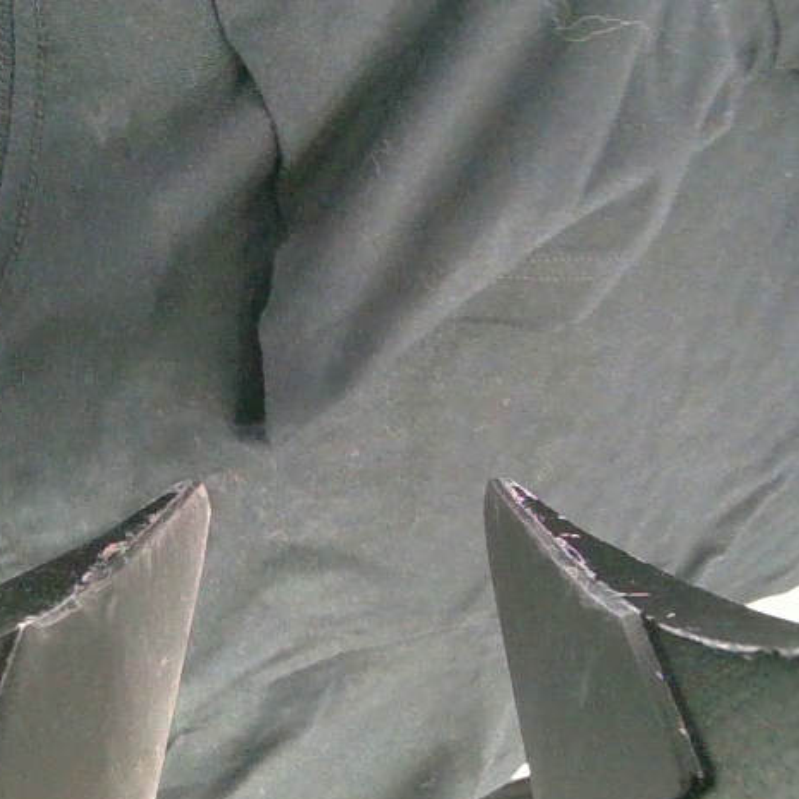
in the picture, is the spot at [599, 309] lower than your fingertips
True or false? false
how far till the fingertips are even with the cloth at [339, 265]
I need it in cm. roughly 5.6 centimetres
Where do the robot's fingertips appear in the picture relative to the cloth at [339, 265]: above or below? below
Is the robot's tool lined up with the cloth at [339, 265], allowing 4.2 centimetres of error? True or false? true
